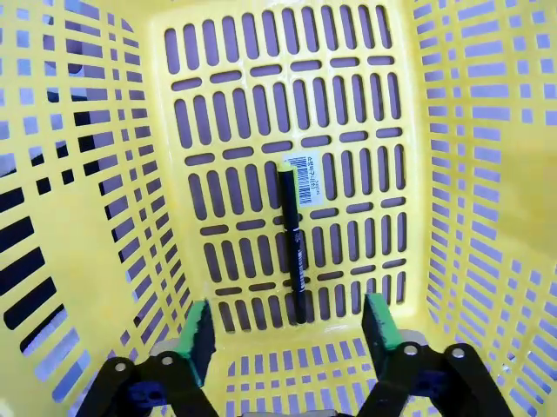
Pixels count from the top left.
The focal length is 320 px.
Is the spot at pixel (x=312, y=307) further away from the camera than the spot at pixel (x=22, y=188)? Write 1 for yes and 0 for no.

1

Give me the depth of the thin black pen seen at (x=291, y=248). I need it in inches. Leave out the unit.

8.9

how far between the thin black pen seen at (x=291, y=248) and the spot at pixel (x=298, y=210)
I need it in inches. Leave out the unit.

1.1

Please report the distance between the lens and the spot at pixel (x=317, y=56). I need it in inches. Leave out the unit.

7.7

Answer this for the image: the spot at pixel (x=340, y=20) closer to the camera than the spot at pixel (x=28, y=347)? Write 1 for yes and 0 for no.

0

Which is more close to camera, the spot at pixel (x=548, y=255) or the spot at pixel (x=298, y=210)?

spot at pixel (x=548, y=255)

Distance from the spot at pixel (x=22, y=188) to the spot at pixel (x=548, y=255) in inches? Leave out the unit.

9.1

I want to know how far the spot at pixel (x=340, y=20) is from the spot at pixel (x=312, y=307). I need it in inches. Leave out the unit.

8.9

